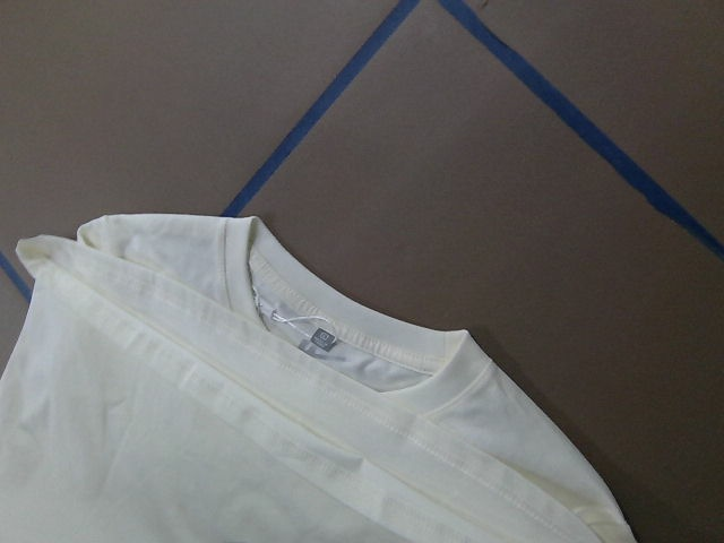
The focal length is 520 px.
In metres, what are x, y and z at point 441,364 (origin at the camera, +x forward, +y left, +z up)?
(0.331, -0.049, -0.060)

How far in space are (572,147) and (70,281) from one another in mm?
386

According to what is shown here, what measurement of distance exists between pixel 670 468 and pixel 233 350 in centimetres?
28.4

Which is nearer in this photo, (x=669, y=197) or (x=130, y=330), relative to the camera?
(x=669, y=197)

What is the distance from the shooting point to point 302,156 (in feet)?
1.17

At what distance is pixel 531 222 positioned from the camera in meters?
0.31

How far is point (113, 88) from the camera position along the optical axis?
0.40m

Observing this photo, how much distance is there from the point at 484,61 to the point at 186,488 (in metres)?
0.37

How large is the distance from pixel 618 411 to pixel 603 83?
18.7 cm

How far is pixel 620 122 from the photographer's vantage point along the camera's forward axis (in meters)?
0.29

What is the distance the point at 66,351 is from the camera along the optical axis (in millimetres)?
432

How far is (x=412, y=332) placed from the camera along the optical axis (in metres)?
0.34

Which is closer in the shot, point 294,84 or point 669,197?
point 669,197

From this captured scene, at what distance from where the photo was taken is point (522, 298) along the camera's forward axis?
315 mm

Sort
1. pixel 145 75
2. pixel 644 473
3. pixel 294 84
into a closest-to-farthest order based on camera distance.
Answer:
pixel 644 473 → pixel 294 84 → pixel 145 75

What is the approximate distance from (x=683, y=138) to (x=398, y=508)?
27.7 cm

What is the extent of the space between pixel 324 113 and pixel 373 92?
0.04 meters

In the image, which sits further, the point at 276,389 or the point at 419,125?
the point at 276,389

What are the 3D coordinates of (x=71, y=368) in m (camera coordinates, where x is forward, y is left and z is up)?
(0.432, 0.241, -0.081)

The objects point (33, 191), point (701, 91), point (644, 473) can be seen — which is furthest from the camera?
point (33, 191)

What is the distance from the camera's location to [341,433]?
352 mm

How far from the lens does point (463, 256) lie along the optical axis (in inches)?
12.80

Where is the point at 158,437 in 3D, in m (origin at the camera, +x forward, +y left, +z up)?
(0.403, 0.158, -0.129)
